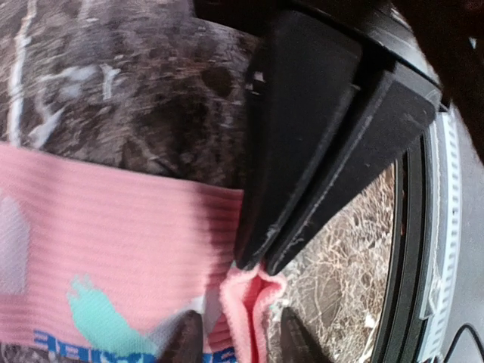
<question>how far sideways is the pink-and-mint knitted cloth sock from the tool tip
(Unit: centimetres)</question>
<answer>4.9 cm to the left</answer>
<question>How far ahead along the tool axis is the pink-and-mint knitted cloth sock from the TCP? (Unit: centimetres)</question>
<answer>0.7 cm</answer>
